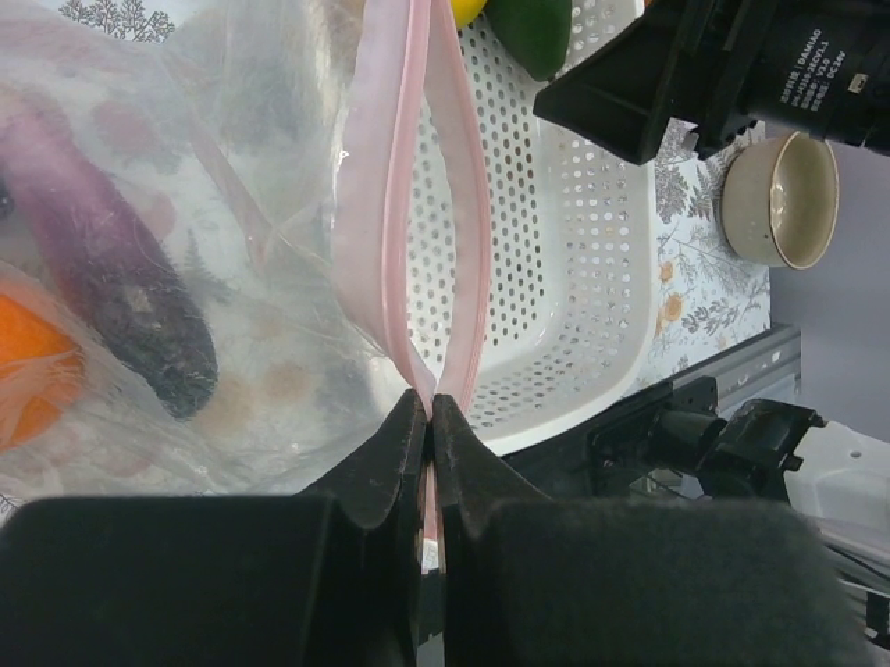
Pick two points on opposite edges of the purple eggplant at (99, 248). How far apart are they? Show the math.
Real span ≈ 5.1 cm
Opposite edges: (55, 281), (140, 218)
Apparent span = √((140 - 55)² + (281 - 218)²) = 106 px
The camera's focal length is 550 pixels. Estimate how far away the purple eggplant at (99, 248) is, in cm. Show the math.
Distance = focal length × real span / apparent span = 550 × 5.1 / 106 = 26.5 cm
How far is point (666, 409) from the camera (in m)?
0.55
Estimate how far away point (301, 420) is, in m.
0.34
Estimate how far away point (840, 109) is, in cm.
23.3
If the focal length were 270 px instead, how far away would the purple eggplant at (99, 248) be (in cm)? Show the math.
Distance = focal length × real span / apparent span = 270 × 5.1 / 106 = 13.0 cm
